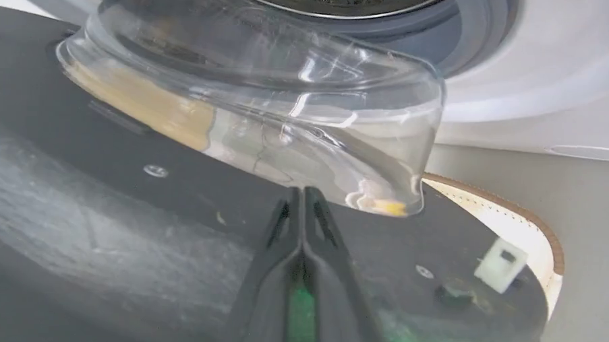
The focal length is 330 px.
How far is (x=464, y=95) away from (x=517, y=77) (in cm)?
7.0

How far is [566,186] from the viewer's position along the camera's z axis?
1.681 ft

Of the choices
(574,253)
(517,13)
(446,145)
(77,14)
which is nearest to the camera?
(517,13)

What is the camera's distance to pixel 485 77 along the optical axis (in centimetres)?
29.9

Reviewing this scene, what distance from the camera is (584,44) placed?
21.0 cm

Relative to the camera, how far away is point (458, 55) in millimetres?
271

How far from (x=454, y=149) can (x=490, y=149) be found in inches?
2.87

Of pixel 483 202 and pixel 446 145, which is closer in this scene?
pixel 483 202

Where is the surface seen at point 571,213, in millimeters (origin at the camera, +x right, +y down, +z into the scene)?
(406, 65, 505)

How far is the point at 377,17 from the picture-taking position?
0.386 m

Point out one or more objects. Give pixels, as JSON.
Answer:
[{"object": "glass bowl", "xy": [270, 108]}]

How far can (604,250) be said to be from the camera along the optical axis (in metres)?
0.472

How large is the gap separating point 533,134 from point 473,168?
0.198 metres

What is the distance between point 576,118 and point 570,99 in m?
0.077

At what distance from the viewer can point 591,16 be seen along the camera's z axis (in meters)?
0.181

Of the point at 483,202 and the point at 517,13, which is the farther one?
the point at 483,202

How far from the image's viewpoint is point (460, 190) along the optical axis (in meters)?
0.480

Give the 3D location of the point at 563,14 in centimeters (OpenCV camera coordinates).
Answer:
(14.7, -8.9, 18.9)
